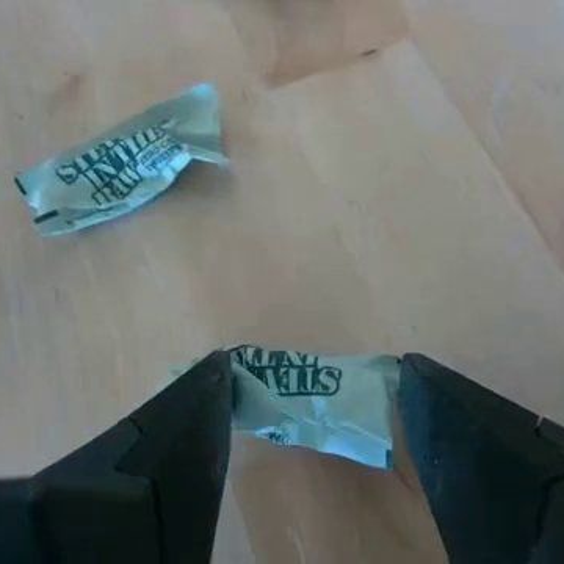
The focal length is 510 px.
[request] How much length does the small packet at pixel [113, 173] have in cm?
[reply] 6 cm
